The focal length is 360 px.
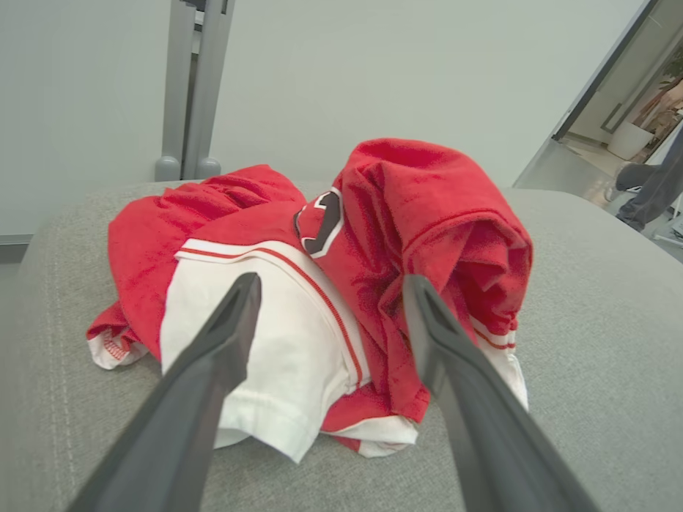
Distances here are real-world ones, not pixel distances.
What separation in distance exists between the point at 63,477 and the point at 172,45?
20.84 inches

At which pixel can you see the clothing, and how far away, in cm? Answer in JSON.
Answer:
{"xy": [437, 212], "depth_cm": 14.0}

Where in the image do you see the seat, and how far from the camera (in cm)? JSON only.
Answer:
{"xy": [621, 321], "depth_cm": 42.7}

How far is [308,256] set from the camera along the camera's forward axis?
0.658ft

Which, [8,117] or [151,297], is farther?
[8,117]

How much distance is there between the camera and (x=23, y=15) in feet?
1.261

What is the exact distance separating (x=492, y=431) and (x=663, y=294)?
66.9cm

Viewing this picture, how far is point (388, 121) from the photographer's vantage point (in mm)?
759

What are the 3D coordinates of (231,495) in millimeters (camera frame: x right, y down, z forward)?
(-53, 116, 170)

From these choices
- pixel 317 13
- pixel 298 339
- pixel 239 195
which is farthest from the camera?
pixel 317 13

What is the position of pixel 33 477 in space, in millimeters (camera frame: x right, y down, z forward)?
(-168, 121, 179)

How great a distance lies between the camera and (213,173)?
0.640 metres

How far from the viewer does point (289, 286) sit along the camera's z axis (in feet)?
0.614

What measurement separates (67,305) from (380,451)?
22.4 centimetres

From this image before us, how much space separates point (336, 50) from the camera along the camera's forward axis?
604 mm

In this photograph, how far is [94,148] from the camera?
1.719ft

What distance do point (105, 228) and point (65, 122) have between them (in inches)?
13.10

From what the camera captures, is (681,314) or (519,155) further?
(519,155)

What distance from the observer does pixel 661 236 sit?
2.541m
